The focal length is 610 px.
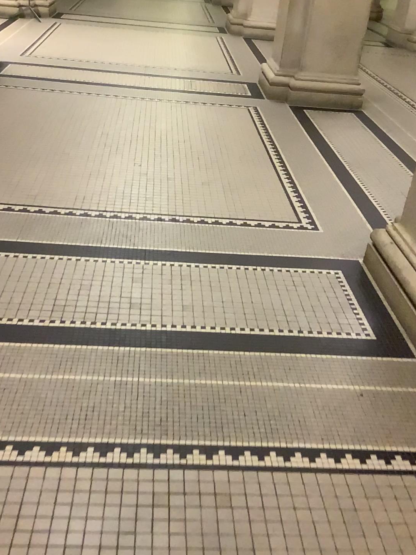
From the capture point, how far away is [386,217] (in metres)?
3.76

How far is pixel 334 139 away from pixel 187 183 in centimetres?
164

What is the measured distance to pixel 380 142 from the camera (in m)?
4.94

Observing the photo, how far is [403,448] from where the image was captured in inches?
77.5

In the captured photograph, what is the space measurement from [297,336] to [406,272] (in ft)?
1.91

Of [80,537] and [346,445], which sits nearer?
[80,537]

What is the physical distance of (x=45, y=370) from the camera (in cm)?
214

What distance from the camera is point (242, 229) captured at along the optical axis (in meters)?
3.33

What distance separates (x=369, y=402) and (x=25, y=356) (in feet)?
4.05

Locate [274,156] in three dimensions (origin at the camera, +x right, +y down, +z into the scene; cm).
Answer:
(47, -87, 444)

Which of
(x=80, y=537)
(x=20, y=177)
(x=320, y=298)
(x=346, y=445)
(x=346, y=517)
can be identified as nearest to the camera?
(x=80, y=537)

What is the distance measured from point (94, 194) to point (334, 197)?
1487mm

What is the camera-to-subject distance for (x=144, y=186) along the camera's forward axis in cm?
374

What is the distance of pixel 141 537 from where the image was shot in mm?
1592

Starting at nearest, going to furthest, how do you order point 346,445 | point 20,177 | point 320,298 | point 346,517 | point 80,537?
1. point 80,537
2. point 346,517
3. point 346,445
4. point 320,298
5. point 20,177

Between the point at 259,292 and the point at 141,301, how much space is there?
542 millimetres

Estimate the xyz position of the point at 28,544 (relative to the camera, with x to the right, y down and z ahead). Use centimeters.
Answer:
(-45, 68, 154)

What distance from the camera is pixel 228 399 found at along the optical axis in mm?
2108

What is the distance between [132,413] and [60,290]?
82 cm

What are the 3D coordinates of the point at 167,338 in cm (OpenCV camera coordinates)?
(-16, 24, 236)

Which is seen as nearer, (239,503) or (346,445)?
(239,503)

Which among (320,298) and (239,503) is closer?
(239,503)

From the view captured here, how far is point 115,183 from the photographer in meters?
3.74
